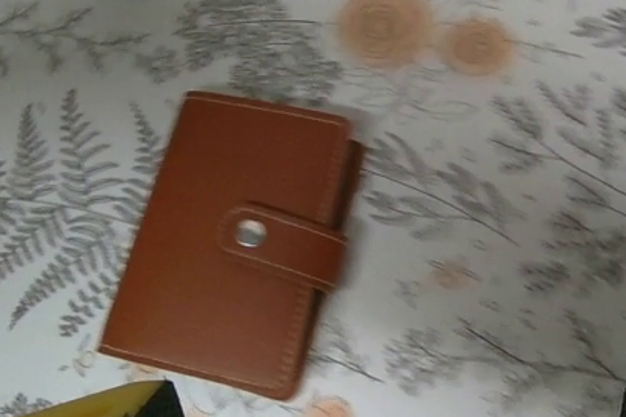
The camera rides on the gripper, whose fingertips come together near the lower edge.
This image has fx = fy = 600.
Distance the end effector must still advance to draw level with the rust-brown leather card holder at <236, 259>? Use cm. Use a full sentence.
The along-axis distance from the fingertips to the rust-brown leather card holder at <236, 259> works out to 11.3 cm.
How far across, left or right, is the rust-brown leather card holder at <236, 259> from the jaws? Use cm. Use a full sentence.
Measured sideways from the fingers, the position of the rust-brown leather card holder at <236, 259> is 5.8 cm left.
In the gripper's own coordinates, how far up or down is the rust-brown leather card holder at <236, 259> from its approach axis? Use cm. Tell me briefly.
The gripper should go 4.5 cm down.
